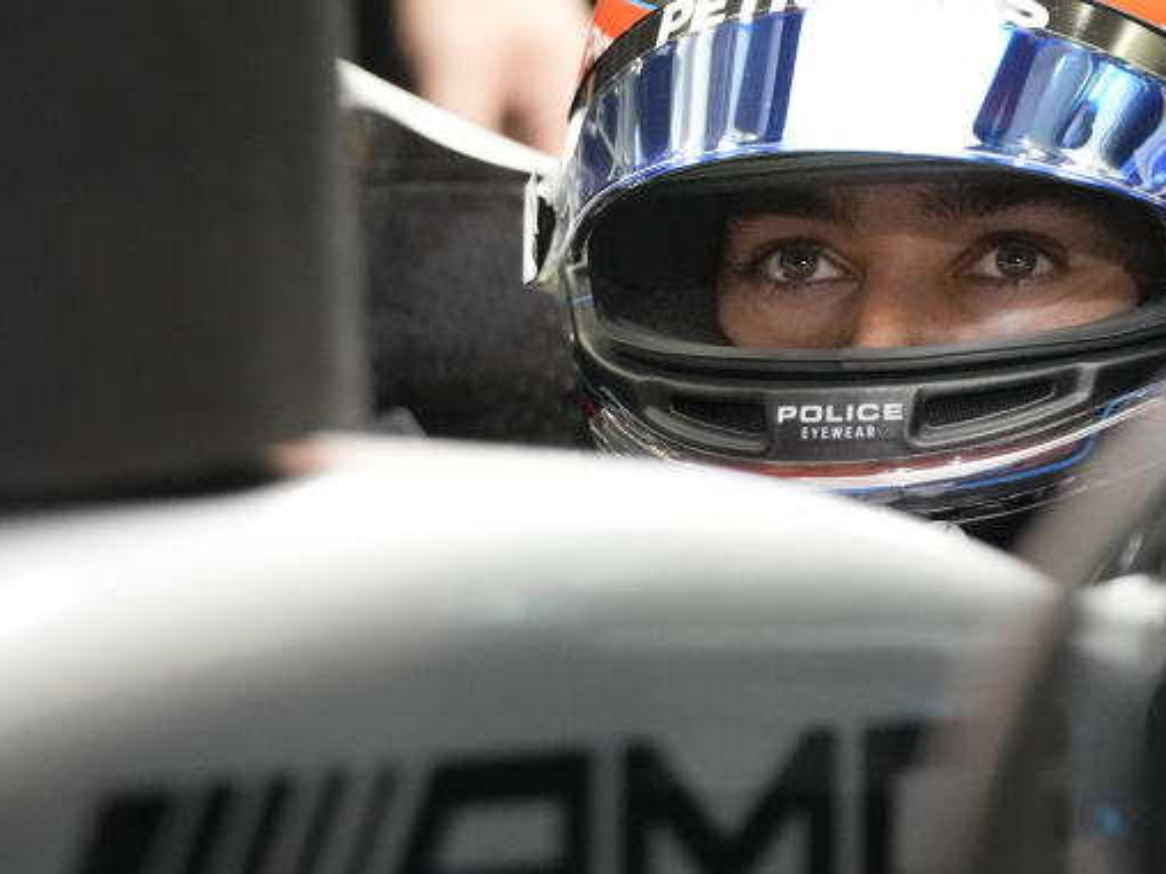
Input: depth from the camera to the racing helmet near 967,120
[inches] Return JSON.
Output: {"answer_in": 55.1}
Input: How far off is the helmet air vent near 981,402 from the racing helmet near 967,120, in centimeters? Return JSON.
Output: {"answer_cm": 11.2}
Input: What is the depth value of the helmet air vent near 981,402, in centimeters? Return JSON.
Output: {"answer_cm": 145.9}
